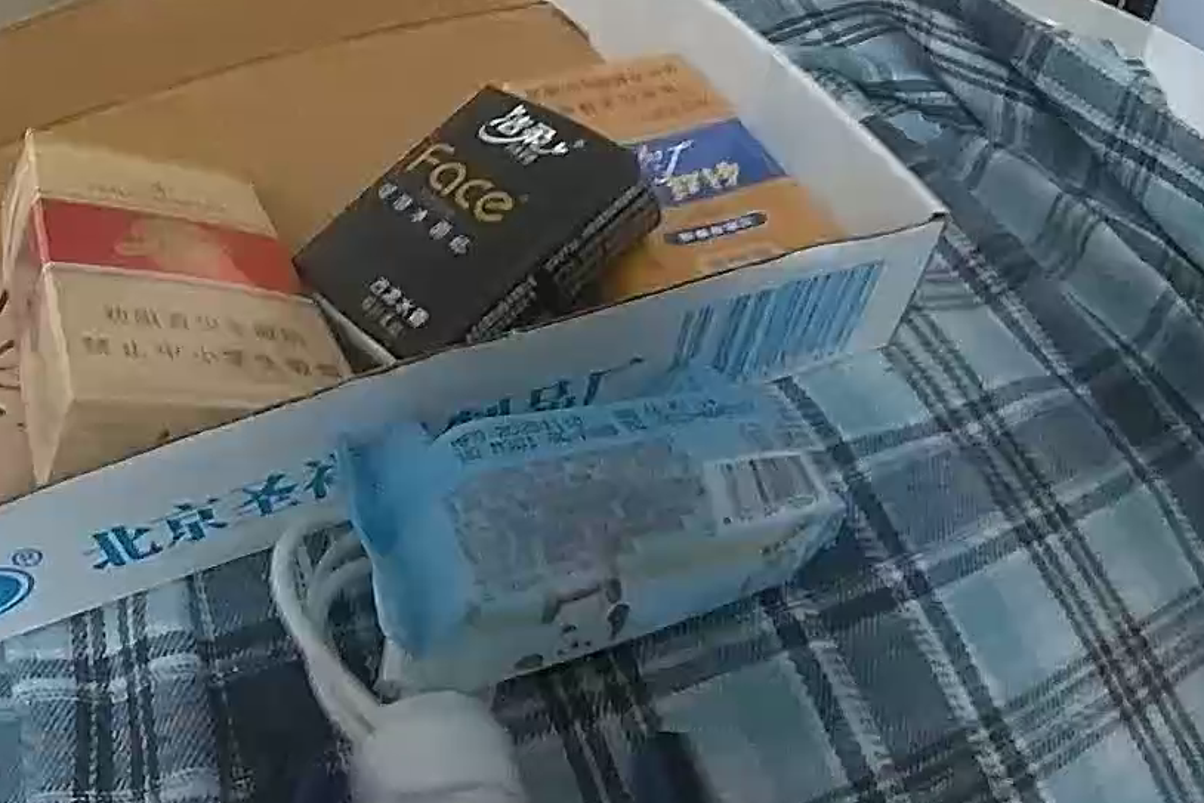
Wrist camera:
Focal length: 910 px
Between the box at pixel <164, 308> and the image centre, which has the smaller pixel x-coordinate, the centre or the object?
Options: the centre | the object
the object

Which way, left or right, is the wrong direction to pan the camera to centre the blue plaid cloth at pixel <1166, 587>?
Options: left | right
left

